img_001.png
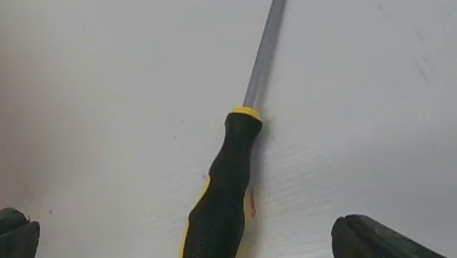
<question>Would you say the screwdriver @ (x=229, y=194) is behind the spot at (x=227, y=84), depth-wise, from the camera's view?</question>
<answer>Nope</answer>
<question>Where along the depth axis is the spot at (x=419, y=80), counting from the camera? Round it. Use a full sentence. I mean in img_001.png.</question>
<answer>The estimated depth of the spot at (x=419, y=80) from the camera is 11 in.</answer>
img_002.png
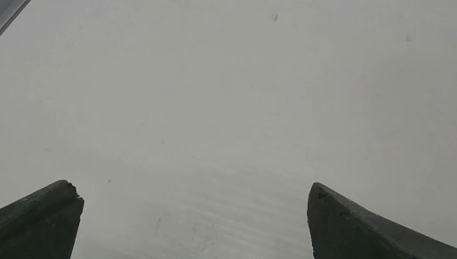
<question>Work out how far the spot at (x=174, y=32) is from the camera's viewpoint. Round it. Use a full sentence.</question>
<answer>Along the camera's viewing axis, the spot at (x=174, y=32) is 11 in out.</answer>
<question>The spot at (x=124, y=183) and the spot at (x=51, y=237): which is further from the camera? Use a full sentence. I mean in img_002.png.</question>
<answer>Of the spot at (x=124, y=183) and the spot at (x=51, y=237), the more distant from the viewpoint is the spot at (x=124, y=183).</answer>
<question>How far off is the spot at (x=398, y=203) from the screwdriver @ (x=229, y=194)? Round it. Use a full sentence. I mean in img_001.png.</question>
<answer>As the crow flies, the screwdriver @ (x=229, y=194) to the spot at (x=398, y=203) is 3 in.</answer>
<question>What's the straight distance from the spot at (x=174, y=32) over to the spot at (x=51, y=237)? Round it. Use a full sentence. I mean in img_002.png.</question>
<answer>Measured in 3D, the distance from the spot at (x=174, y=32) to the spot at (x=51, y=237) is 8 in.</answer>
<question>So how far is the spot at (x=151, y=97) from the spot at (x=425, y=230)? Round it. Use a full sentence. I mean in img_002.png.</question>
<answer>The vector from the spot at (x=151, y=97) to the spot at (x=425, y=230) has a length of 7 in.</answer>
